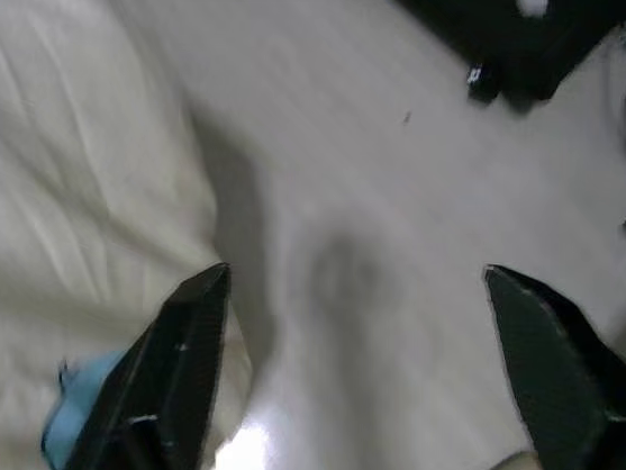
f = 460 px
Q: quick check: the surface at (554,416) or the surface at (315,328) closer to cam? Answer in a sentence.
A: In the comparison between the surface at (554,416) and the surface at (315,328), the closer to the camera is the surface at (554,416).
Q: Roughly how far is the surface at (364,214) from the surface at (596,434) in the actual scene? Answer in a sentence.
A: The actual distance between the surface at (364,214) and the surface at (596,434) is close to 0.576 m.
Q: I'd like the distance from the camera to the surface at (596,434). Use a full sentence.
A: The camera's distance to the surface at (596,434) comes out to 0.069 m.
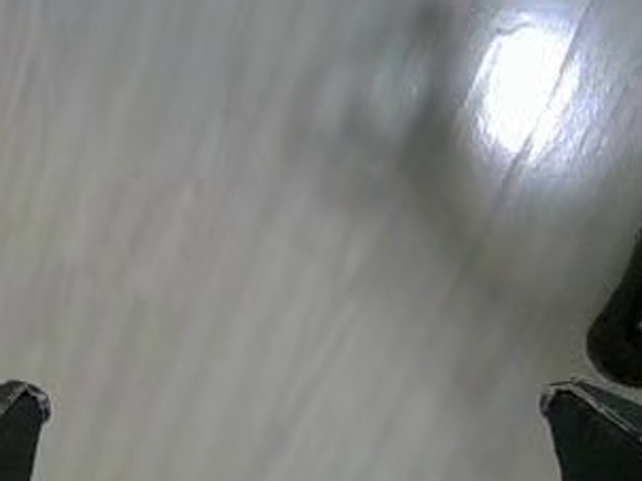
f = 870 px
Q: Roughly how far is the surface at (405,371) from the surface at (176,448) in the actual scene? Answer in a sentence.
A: The actual distance between the surface at (405,371) and the surface at (176,448) is close to 0.218 m.
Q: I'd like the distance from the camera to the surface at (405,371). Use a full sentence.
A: The camera's distance to the surface at (405,371) comes out to 0.724 m.
